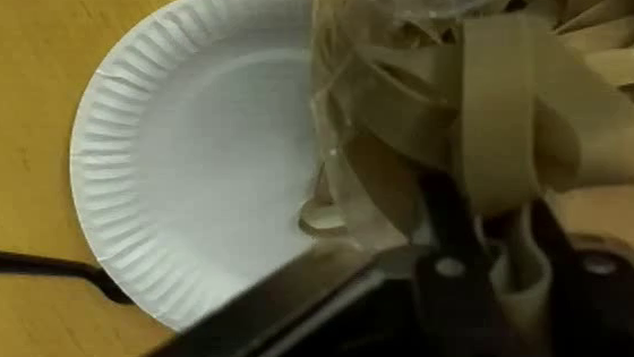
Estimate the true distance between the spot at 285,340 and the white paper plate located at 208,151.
34.6 cm

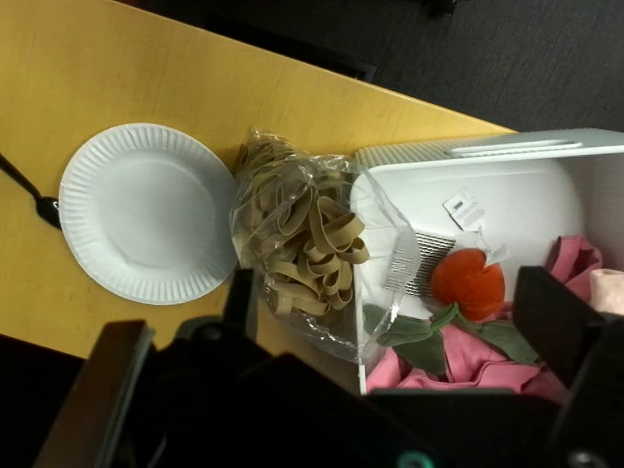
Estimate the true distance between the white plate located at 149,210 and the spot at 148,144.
8.3 cm

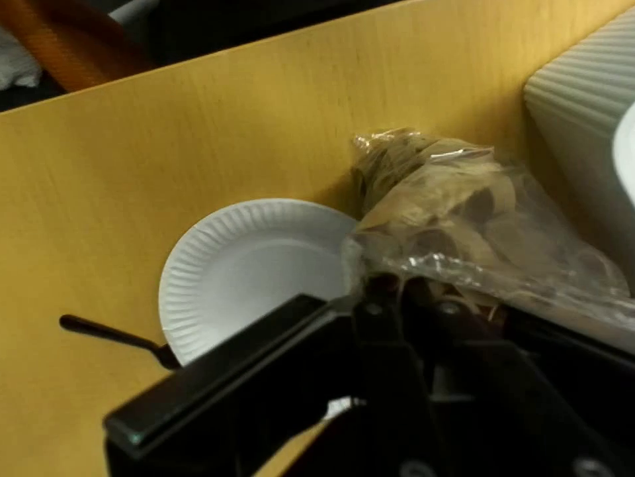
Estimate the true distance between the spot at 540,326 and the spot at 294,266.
30.7 cm

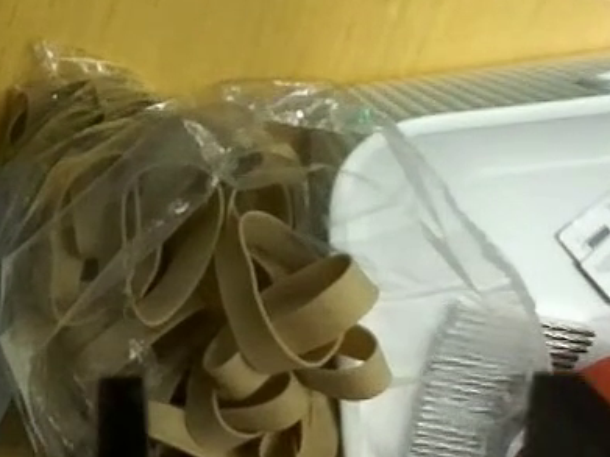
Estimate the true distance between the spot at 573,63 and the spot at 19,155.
21.8 cm

